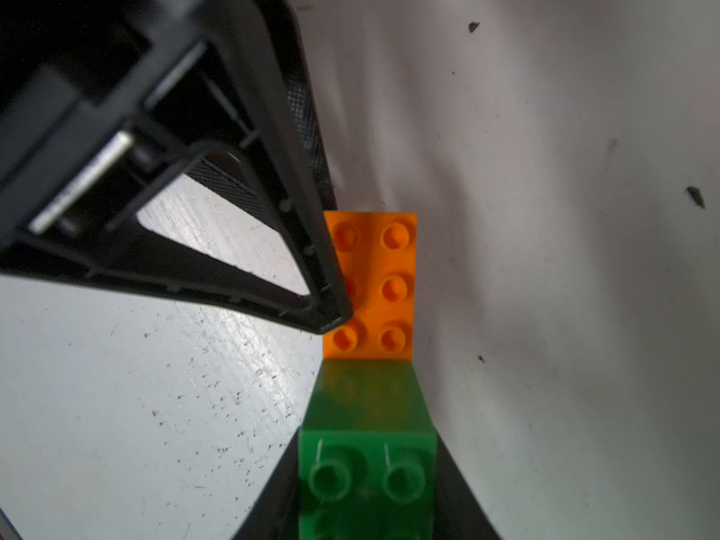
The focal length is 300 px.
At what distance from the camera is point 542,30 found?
0.425 feet

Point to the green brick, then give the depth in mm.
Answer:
(369, 411), 74 mm

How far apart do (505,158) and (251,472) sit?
0.655 feet

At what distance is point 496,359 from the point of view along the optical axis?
0.154 meters

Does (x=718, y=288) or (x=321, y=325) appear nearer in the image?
(x=321, y=325)

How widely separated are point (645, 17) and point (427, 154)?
10.5 centimetres

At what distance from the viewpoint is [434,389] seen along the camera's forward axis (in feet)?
0.517

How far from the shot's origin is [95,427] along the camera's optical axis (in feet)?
0.547

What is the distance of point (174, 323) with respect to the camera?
15.6 cm

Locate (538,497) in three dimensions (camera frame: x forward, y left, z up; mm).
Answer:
(166, -97, -116)

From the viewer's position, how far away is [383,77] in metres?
0.134

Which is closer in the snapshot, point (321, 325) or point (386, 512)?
point (386, 512)

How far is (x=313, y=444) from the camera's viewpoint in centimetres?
6.8

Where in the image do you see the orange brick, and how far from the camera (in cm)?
[390, 280], 9.6 cm

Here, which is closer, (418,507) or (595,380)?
(418,507)

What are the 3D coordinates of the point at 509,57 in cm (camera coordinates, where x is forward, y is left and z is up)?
(13.1, -6.5, 8.7)

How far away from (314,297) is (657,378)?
18.4 centimetres

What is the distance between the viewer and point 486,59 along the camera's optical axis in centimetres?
13.2
